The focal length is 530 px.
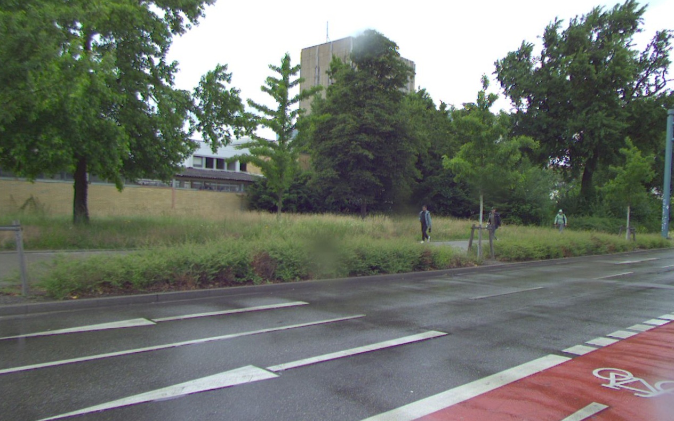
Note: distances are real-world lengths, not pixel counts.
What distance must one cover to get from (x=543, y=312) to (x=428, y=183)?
30652mm

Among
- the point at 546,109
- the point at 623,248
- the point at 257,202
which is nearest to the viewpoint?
the point at 623,248

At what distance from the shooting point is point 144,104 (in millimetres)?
17721

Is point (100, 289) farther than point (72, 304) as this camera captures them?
Yes

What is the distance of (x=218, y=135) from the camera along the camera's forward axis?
74.0ft

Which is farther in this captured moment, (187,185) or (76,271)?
(187,185)

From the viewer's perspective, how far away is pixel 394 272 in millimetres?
13421

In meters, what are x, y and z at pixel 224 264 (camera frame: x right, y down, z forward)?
(-2.23, 1.02, 10.41)

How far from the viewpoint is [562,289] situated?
1161 cm

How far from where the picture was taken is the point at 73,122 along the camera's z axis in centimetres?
1255

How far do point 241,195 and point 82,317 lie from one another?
28269 millimetres

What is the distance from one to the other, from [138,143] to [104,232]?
375 cm

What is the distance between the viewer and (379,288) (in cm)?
1317

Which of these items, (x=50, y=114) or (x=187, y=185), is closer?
(x=50, y=114)

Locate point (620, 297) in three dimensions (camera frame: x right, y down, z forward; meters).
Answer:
(5.68, 1.68, 10.66)

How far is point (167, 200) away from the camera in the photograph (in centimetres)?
3172

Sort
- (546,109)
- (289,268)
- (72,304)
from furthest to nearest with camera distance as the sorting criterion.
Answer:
(546,109) → (289,268) → (72,304)

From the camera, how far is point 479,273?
14912 mm

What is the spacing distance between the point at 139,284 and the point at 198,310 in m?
1.90

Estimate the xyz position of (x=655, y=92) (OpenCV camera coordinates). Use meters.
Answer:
(26.68, -9.50, 44.91)

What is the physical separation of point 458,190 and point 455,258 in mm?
26007

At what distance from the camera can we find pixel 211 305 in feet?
28.6

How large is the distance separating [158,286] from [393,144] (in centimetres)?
2114
